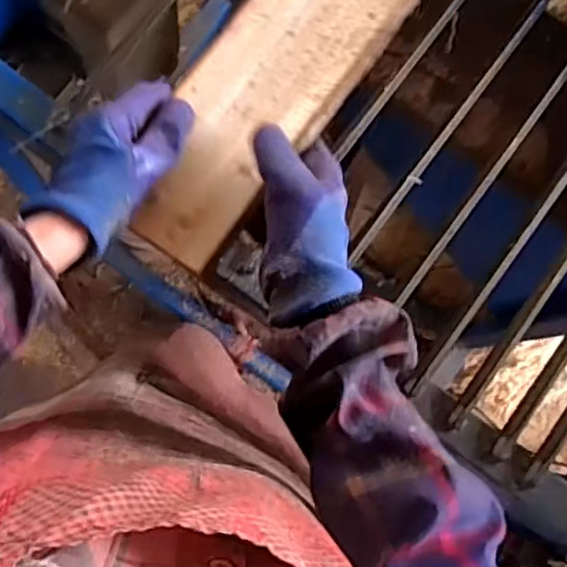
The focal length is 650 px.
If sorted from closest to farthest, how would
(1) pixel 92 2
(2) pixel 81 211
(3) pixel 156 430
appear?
(2) pixel 81 211
(3) pixel 156 430
(1) pixel 92 2

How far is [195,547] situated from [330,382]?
0.144 metres

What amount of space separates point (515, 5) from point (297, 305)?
420 mm

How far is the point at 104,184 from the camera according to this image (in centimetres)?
42.5

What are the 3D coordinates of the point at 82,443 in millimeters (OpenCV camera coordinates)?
(-121, 96, 379)

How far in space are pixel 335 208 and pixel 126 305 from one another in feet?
3.537

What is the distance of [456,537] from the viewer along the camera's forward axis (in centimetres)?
37.3

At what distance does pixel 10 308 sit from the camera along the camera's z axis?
0.389 m

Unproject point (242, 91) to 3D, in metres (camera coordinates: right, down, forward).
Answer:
(-0.033, -0.147, 0.502)

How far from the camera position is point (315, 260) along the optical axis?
1.364 feet

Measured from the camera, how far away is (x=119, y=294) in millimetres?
1434

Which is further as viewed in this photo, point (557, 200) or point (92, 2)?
point (92, 2)

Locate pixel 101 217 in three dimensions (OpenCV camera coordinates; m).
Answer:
(-0.121, -0.043, 0.422)

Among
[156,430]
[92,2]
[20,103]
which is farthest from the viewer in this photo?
[92,2]

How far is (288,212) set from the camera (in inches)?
16.73

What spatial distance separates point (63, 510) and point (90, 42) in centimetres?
63.6

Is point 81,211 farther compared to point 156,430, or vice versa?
point 156,430

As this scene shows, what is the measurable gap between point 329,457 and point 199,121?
0.871ft

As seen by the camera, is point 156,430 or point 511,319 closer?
point 156,430

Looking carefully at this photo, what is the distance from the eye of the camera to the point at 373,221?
0.592 metres

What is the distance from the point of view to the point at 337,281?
16.41 inches

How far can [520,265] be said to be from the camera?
23.77 inches

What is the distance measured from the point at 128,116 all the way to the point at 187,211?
7.8 cm
